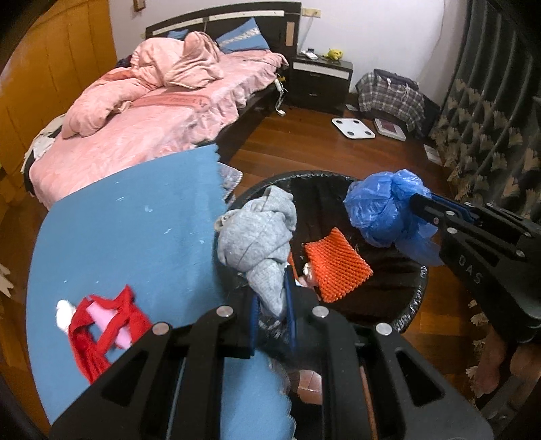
**Question:** Guess how far point (303, 160) is from the lens.
**Answer:** 1.21 m

**Question:** Which is at a greater distance from the camera, point (350, 132) or point (390, 178)?
**Answer:** Point (350, 132)

**Question:** What is the distance between the camera and point (423, 190)?
**Answer:** 0.14 m

**Question:** Tell me the distance from the viewpoint to point (328, 155).
**Answer:** 1.25 m

**Question:** camera to point (361, 93) longer than camera to point (201, 75)? (Y/N)
**Answer:** Y

**Question:** Estimate the true distance between point (390, 178) and point (303, 160).
**Answer:** 1.11 m

